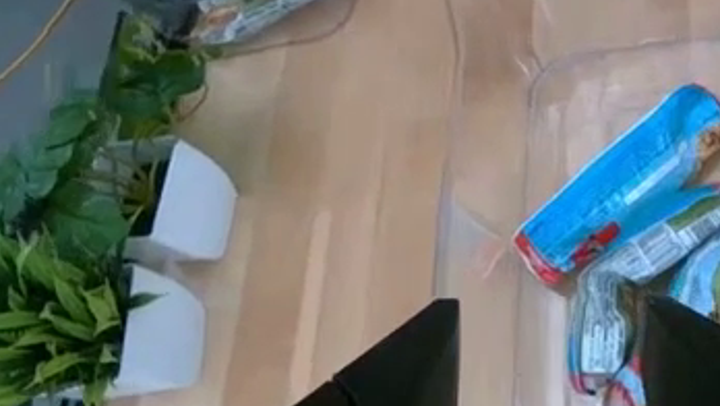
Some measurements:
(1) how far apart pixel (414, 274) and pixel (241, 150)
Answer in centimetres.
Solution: around 18.0 cm
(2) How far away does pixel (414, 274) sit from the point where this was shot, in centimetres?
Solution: around 38.8 cm
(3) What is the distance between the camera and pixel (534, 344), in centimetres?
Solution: around 33.4 cm
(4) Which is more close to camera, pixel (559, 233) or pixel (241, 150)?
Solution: pixel (559, 233)
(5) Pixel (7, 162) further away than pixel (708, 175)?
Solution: yes
